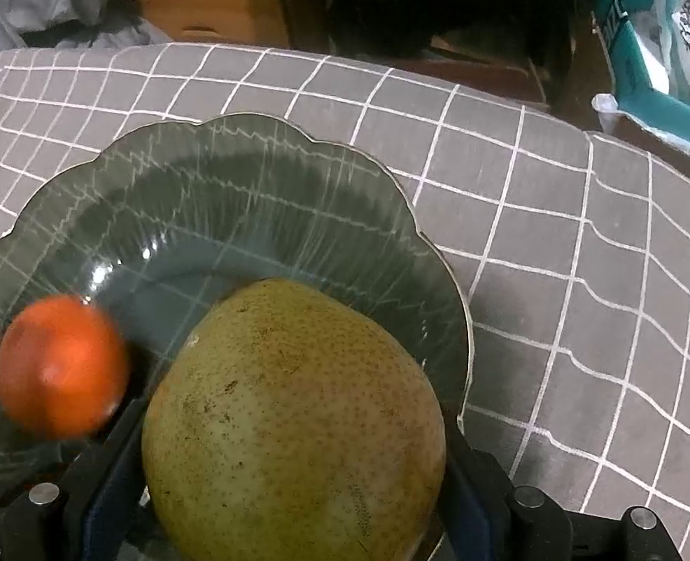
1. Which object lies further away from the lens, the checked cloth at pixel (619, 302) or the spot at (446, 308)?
Probably the checked cloth at pixel (619, 302).
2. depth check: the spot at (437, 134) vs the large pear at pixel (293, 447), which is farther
It would be the spot at (437, 134).
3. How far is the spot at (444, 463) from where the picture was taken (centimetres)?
Close to 8.8 centimetres.
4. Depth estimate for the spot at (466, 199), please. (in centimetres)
Somewhere near 19.9 centimetres.
